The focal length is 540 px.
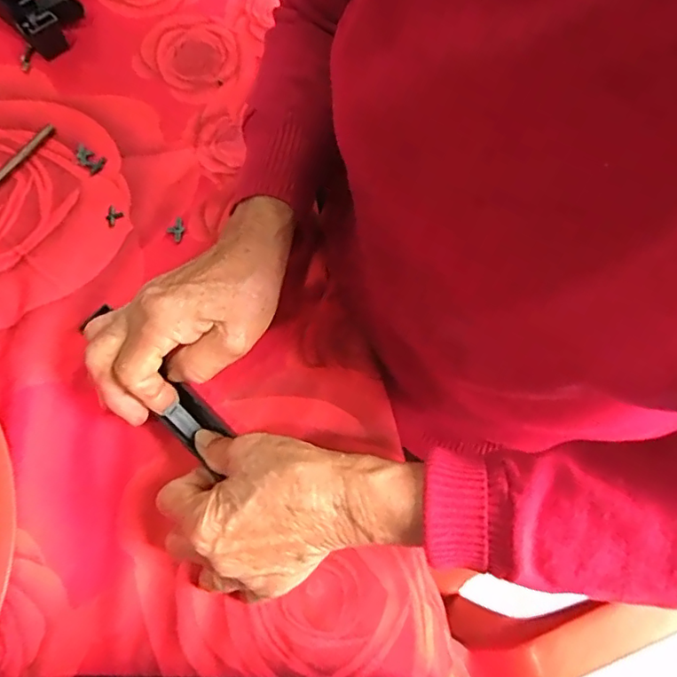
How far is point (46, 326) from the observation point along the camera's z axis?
0.354 m

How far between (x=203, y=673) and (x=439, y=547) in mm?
161

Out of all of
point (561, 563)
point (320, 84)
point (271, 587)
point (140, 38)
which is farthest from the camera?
point (140, 38)

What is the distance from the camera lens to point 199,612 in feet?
1.035

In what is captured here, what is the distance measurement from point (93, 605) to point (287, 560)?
0.421 feet

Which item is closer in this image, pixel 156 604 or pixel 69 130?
pixel 156 604

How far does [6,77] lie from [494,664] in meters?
0.597

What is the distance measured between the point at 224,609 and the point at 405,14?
1.042 feet

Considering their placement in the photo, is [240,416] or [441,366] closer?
[441,366]

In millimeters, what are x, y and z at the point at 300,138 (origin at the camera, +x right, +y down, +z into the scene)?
(-26, -133, 356)

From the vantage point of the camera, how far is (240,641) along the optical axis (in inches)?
12.32

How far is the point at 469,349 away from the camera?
274 mm

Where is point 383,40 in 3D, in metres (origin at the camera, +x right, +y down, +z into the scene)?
(0.018, -0.124, 0.223)

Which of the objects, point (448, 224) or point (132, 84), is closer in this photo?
point (448, 224)

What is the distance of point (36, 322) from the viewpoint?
35.3 centimetres

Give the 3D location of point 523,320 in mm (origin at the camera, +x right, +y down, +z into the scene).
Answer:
(79, -8, 235)

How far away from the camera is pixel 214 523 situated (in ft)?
0.862

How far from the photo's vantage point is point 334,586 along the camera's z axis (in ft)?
1.056

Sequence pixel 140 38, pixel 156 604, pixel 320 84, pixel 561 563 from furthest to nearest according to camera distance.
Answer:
1. pixel 140 38
2. pixel 320 84
3. pixel 156 604
4. pixel 561 563

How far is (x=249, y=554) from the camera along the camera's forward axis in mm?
269

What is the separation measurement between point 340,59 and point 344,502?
211 mm

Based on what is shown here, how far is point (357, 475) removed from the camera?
259mm

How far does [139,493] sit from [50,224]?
21.1cm
